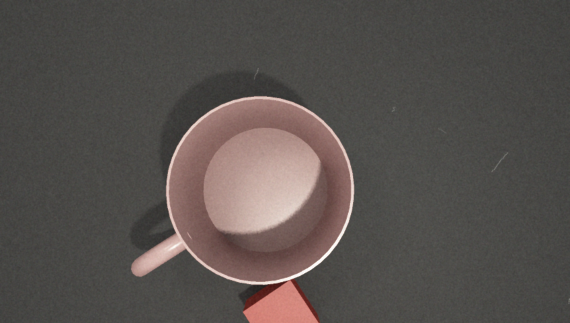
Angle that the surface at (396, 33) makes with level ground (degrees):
0
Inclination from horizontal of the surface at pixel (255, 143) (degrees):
0
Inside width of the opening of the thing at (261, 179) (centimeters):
9.1
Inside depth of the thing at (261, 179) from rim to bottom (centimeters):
9.6
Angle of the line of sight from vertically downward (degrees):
3
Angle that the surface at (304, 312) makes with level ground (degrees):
0
